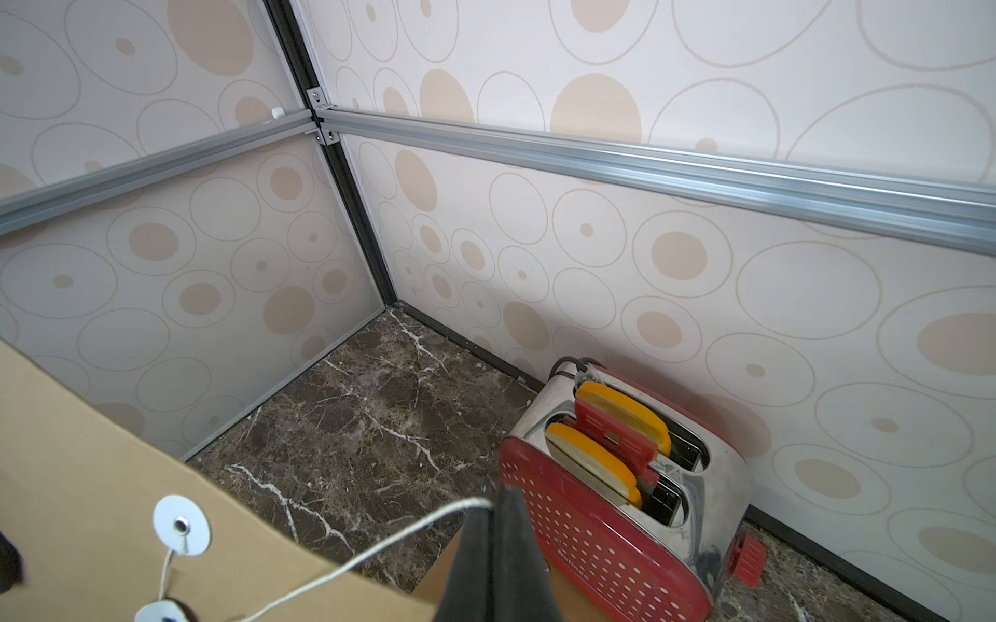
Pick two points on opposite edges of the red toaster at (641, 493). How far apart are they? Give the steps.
Physical size ≈ 24.3 cm
Edges: (571, 582), (698, 421)
Size in pixels = √((698 − 571)² + (582 − 421)²) = 205 px
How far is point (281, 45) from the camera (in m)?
0.592
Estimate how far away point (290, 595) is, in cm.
12.9
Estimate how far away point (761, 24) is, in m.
0.256
